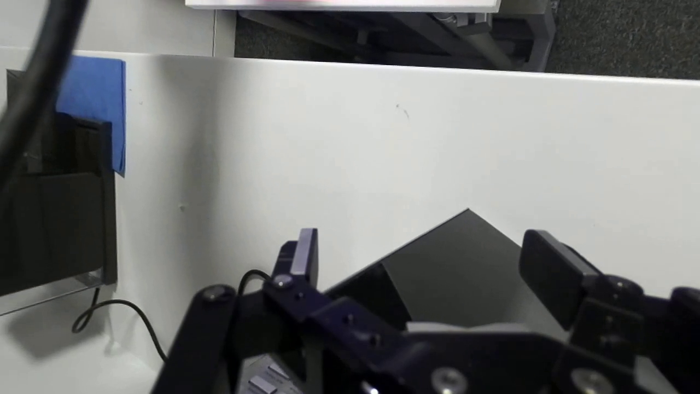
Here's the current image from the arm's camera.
Relative to the camera, point <134, 56> sits at a depth of 0.624 meters.
Relative to the camera, point <585, 330> sits at a depth of 0.086 meters.
Measured in 3D, the distance from point <698, 72> to point <603, 144> is 1.003 meters.
In this image, the depth of the tabletop near <306, 147> is roughly 0.457 meters.
The estimated depth of point <569, 239> from the camera is 0.322 meters.
Point <585, 330> and the tabletop near <306, 147> are 0.395 meters apart.
In camera coordinates, point <164, 39> has a depth of 1.551 meters.
The camera is separated from point <671, 322> by 0.112 meters.
